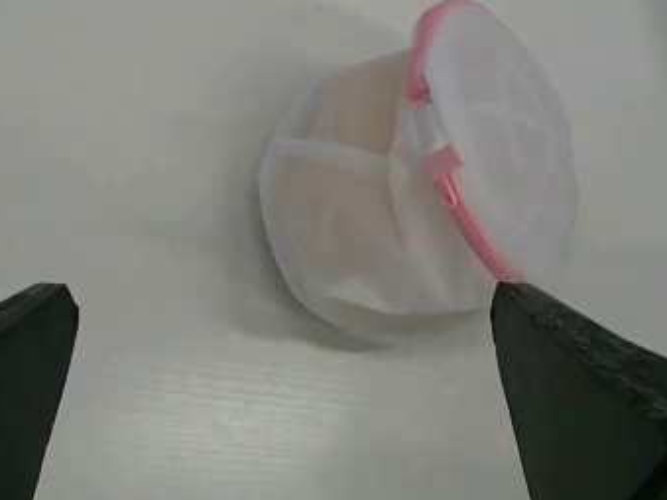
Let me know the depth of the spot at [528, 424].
5.2 inches
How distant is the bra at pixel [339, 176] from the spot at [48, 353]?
9.0 inches
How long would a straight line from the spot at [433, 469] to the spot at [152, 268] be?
7.4 inches
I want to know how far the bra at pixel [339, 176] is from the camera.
13.9 inches
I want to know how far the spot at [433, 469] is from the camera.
16.9 inches
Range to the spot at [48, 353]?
5.4 inches
